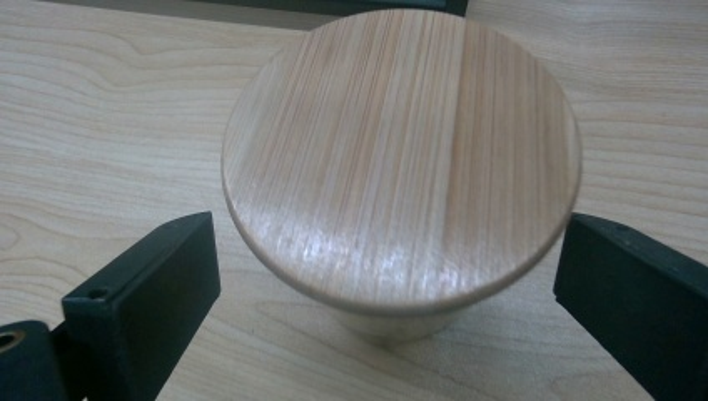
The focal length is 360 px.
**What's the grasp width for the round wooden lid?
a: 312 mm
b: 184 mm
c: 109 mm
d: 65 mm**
d: 65 mm

